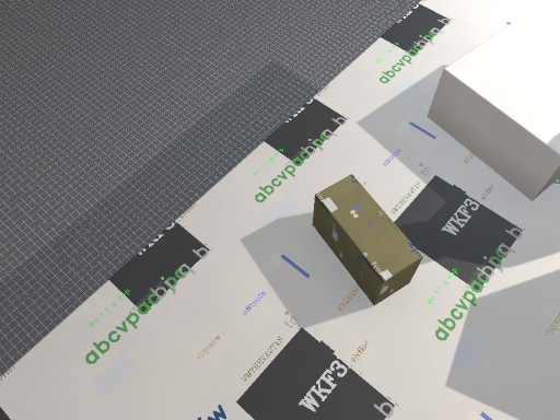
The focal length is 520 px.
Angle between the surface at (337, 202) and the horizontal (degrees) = 0
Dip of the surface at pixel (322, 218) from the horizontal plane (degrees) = 90
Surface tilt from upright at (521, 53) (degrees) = 90
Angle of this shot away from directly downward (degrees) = 31
